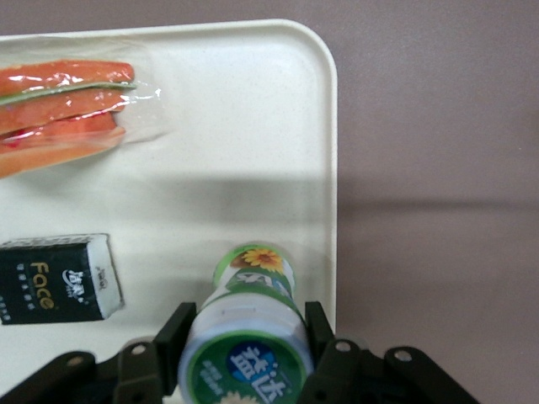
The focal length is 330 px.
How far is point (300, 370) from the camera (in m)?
0.122
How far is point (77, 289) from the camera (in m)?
0.202
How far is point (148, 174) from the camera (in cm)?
21.2
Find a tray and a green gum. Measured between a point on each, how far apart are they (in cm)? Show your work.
Tray: pixel (253, 126), depth ≈ 20.1 cm
Green gum: pixel (252, 334), depth ≈ 11.8 cm
Difference across the image ≈ 9.5 cm
Depth difference = 20.1 - 11.8 = 8.3 cm
Total distance = sqrt(difference across the image^2 + depth difference^2) = sqrt(9.5^2 + 8.3^2) = 12.6 cm
